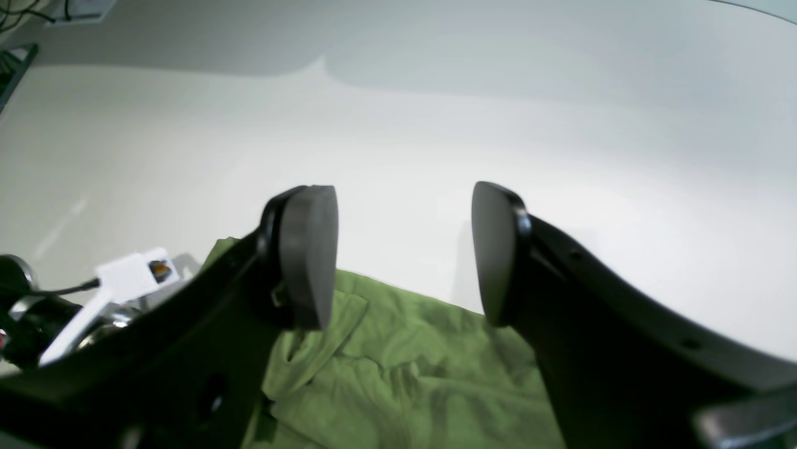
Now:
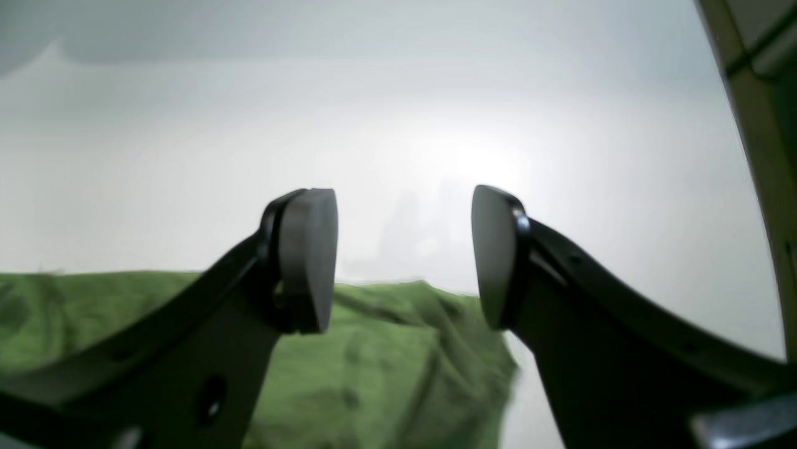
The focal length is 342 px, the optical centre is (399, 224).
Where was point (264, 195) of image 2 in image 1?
[455, 245]
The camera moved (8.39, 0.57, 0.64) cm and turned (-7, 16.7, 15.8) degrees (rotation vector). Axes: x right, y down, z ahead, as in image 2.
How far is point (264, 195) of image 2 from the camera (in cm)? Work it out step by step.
In image 1: (455, 245)
Lens distortion: small
With the camera's turn undone = (455, 245) rotated by (7, -16.7, -15.8) degrees = (354, 201)
Shift in x = 354 - 264 = 90 px
Pixels from centre = 354 - 399 = -45 px
Depth = (focal length · move right - pixels from centre · move ahead) / shift = (342 · 8.39 - (-45) · 0.64) / 90 = (2869.38 - (-28.8)) / 90 = 2898.18 / 90 = 32.2 cm
